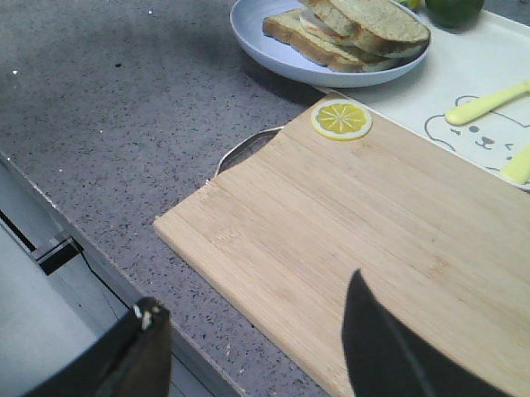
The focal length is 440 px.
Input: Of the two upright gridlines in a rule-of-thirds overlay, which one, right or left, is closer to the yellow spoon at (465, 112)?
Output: right
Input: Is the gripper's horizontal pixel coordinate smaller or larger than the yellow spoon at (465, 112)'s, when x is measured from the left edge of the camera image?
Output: smaller
